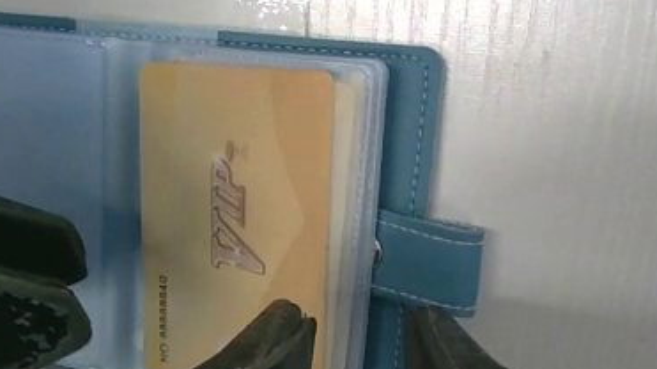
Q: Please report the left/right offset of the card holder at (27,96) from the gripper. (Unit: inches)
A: left 3.6
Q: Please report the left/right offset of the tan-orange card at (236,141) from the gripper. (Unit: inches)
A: left 1.2
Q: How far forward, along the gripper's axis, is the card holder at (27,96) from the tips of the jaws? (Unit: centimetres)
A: 6.9
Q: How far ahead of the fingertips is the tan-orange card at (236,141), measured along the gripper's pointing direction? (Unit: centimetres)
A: 4.7
